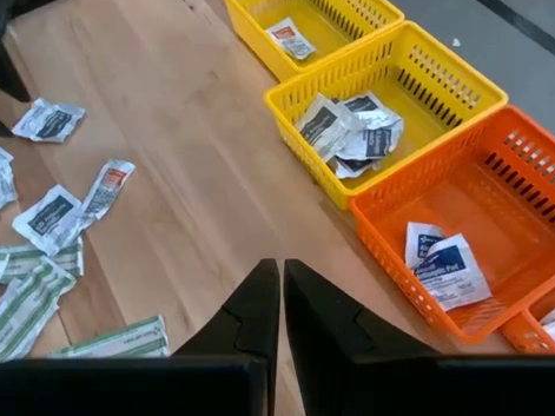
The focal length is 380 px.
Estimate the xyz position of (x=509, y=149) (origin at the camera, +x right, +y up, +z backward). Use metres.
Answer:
(0.180, 0.046, -0.309)

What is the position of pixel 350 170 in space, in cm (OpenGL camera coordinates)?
(6.0, 3.1, -32.1)

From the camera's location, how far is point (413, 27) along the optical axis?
0.333m

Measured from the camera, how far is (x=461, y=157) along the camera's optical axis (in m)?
0.320

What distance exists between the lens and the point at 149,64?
39.9 centimetres

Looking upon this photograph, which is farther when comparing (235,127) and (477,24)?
(477,24)

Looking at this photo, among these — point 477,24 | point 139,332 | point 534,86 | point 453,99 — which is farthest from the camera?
point 477,24

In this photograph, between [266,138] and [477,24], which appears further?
[477,24]

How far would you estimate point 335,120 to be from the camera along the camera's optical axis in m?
0.324

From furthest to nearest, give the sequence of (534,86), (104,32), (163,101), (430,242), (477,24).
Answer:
(477,24) > (534,86) > (104,32) > (163,101) > (430,242)

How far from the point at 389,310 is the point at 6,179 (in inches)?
13.91

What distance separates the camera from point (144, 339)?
27.6cm

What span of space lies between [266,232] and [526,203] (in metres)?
0.207

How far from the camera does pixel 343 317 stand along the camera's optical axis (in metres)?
0.071

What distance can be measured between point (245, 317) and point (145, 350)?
0.238 meters

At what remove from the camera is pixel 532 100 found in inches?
59.55

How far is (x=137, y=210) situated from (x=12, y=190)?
0.404 ft

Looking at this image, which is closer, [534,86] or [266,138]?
[266,138]

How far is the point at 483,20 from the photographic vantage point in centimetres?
170.5

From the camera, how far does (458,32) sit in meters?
1.675

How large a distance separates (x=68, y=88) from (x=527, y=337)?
44.9 centimetres

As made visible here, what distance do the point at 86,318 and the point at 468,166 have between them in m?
0.334

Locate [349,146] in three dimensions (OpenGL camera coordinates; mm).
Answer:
(59, 51, -325)
